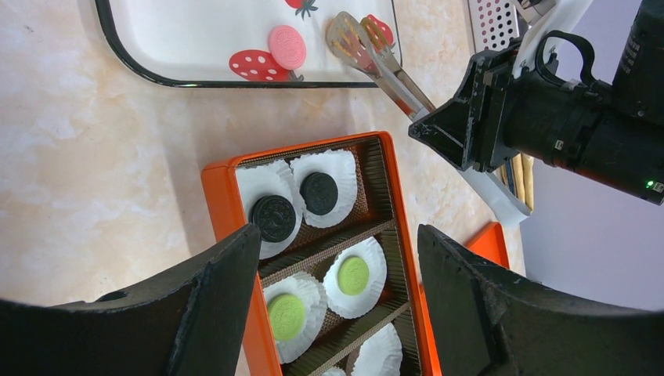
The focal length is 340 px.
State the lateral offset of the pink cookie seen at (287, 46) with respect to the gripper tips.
left by 0.05 m
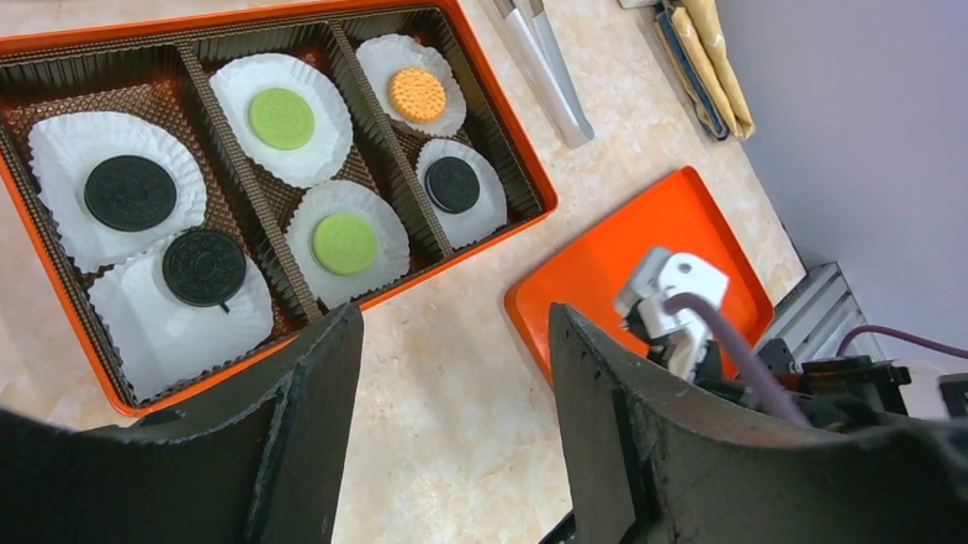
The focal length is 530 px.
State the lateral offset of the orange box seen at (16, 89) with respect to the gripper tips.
left by 0.24 m
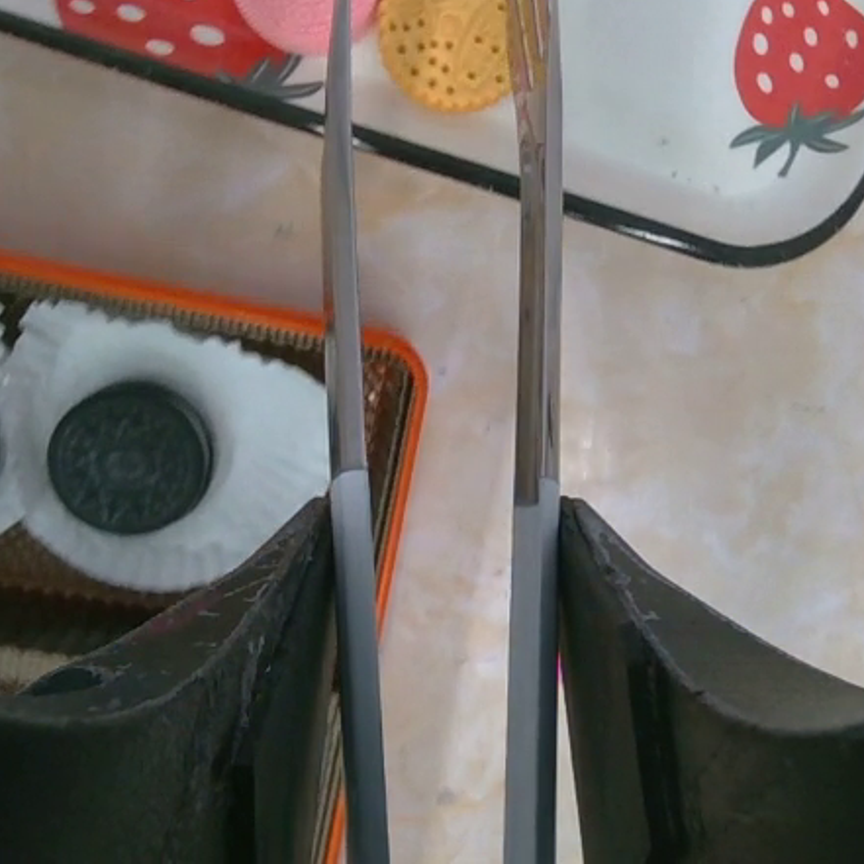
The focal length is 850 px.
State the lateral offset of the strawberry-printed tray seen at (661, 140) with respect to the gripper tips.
right by 0.06 m
